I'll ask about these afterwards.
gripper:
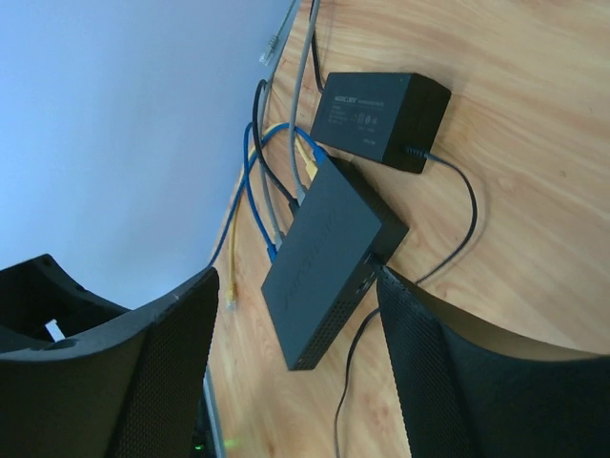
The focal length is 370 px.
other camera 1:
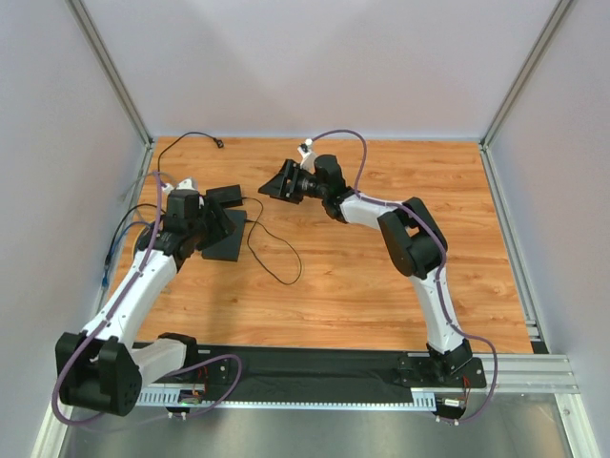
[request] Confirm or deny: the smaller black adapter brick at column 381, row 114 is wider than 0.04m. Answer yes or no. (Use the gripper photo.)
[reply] Yes.
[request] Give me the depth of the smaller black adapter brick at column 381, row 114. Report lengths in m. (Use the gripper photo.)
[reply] 0.240m.
